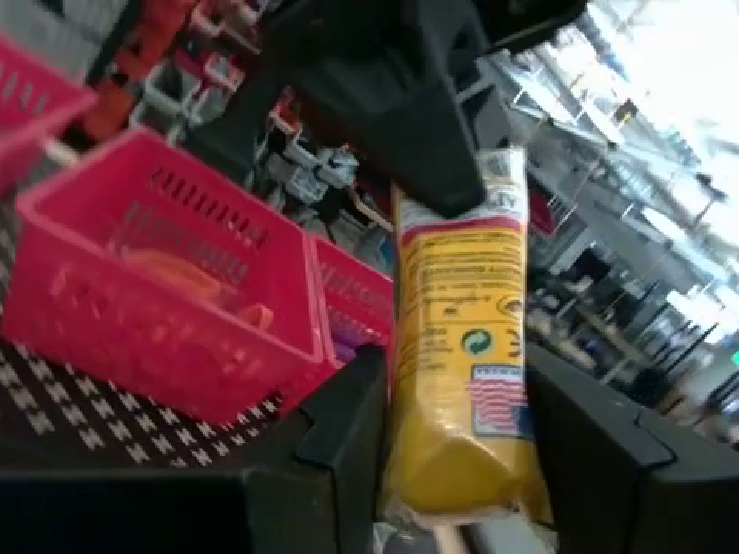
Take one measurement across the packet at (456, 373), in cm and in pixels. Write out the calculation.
Real size ≈ 6.1 cm
Endpoints: (445, 220), (467, 523)
Size in the image = √((467 - 445)² + (523 - 220)²) = 304 px
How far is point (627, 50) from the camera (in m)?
4.170
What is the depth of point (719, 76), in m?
3.776
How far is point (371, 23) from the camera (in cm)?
14.6
